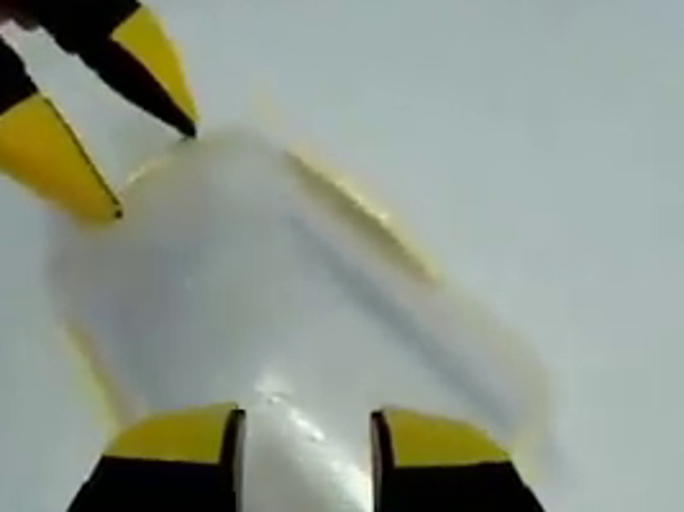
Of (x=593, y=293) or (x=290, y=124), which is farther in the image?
(x=290, y=124)

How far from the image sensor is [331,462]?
0.679ft

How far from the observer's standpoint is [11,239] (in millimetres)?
307

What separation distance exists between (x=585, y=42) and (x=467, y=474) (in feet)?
1.041

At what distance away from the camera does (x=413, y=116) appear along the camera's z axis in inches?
11.88

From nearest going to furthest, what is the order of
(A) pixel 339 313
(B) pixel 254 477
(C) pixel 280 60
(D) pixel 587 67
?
(B) pixel 254 477 → (A) pixel 339 313 → (D) pixel 587 67 → (C) pixel 280 60

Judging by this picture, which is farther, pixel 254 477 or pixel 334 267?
pixel 334 267

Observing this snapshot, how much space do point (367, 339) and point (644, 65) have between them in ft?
0.798

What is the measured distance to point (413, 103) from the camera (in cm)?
30.8

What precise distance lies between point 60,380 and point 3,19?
176 mm

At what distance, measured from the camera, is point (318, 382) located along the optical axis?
226mm

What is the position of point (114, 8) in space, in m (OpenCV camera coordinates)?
(-0.080, -0.085, 0.164)

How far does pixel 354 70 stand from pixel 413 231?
0.133 meters

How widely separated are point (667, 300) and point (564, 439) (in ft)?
0.258

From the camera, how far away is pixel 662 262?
22.3 centimetres

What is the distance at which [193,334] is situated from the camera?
9.81 inches

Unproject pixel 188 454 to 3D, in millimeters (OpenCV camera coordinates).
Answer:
(-27, 37, 91)

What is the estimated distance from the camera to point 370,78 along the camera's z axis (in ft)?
1.074

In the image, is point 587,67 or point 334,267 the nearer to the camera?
point 334,267

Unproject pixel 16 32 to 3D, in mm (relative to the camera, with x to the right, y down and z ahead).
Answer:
(-367, -242, 493)

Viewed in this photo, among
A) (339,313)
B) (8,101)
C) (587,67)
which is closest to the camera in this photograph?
(8,101)

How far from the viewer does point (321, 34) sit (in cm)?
36.3

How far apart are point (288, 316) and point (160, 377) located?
67 millimetres
